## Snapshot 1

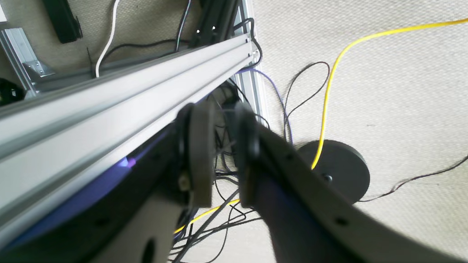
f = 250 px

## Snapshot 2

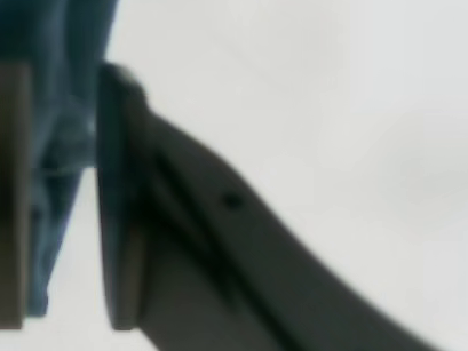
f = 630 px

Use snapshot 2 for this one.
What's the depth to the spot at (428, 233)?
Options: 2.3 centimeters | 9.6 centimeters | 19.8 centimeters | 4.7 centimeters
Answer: 19.8 centimeters
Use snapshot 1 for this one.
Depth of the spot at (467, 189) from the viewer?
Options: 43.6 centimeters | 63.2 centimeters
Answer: 63.2 centimeters
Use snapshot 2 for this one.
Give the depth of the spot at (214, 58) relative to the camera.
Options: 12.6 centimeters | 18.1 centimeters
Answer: 18.1 centimeters
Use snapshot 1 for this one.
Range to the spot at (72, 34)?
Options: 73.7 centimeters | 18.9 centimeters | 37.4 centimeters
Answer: 73.7 centimeters
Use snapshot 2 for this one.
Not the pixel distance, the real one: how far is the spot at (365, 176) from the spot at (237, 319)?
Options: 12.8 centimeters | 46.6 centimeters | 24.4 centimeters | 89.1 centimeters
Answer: 12.8 centimeters
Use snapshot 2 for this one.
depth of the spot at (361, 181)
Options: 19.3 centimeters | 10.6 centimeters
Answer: 19.3 centimeters
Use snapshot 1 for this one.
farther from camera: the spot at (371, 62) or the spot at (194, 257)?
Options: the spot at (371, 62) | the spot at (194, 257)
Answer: the spot at (194, 257)
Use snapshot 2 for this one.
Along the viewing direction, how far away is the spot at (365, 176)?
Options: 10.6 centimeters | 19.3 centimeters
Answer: 19.3 centimeters
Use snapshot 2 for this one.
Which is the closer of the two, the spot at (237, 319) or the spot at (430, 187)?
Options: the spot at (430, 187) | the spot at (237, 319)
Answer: the spot at (237, 319)
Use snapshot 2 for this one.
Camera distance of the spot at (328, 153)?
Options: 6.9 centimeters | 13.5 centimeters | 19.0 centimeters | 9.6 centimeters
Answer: 19.0 centimeters
